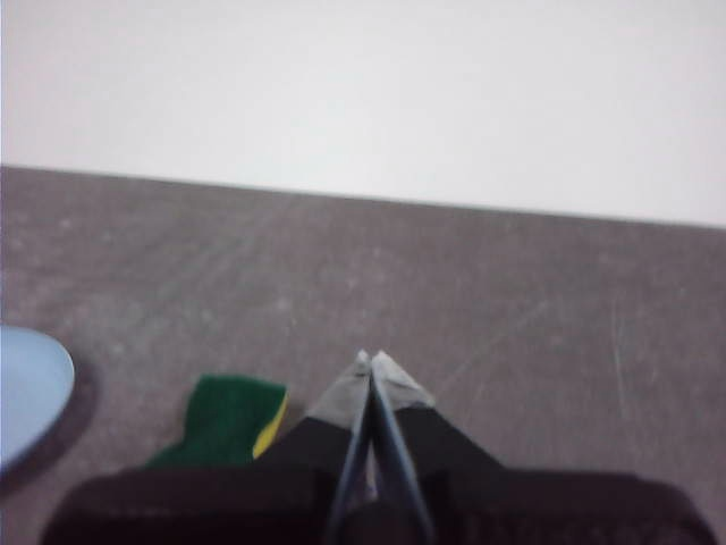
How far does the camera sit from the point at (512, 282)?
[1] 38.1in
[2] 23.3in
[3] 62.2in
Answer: 2
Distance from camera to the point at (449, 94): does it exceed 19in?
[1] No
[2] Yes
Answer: 2
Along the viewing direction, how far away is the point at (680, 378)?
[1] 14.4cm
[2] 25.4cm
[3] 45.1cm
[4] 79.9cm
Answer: 3
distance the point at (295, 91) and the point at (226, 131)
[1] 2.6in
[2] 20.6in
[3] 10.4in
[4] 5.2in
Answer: 4
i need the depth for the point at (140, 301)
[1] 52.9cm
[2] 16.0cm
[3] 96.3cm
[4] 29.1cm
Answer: 1
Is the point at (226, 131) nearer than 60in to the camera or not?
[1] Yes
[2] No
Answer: 1
